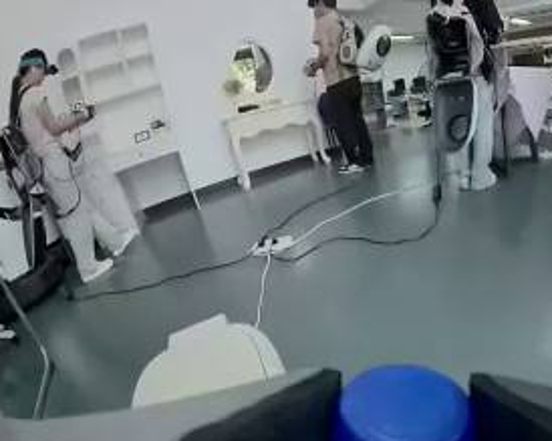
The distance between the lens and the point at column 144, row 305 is 64.3 in.
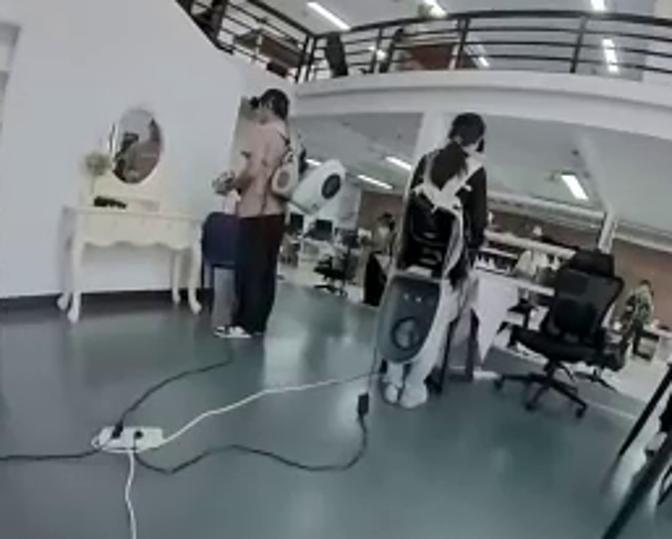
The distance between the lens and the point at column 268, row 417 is 67.9 in.
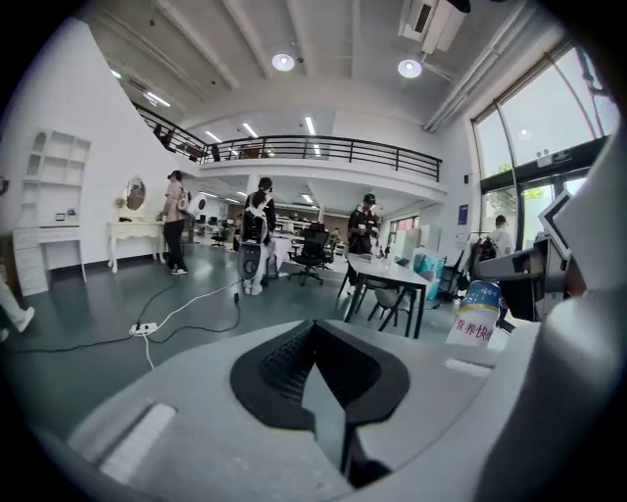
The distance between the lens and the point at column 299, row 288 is 95.4 in.
